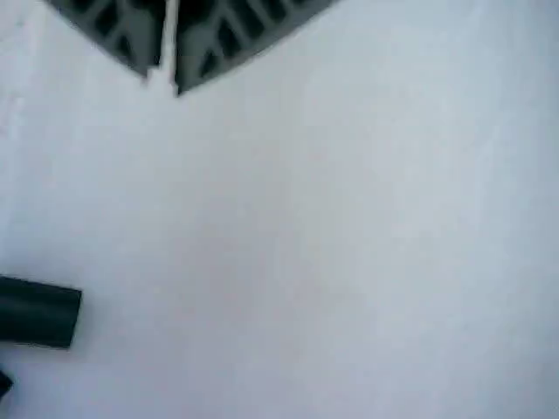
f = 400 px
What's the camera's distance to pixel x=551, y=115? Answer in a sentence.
The depth is 26 cm.
